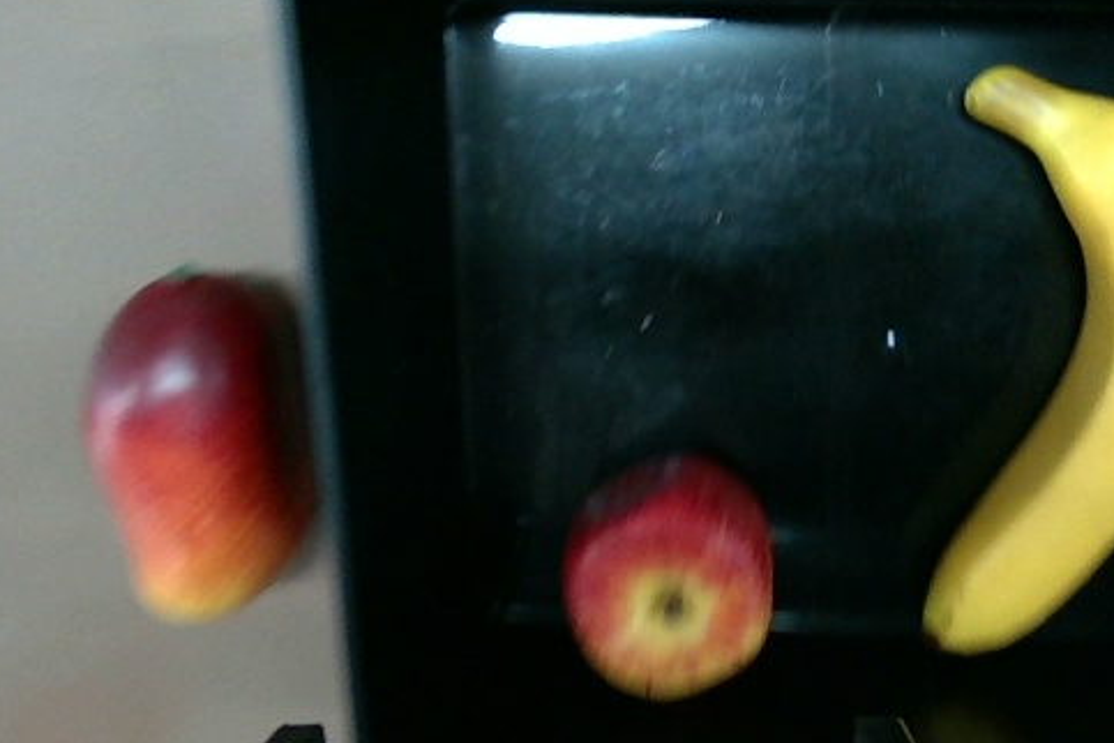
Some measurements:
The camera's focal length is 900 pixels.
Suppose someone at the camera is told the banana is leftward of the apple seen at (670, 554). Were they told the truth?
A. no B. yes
A

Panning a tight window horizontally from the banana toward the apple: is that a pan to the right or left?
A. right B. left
B

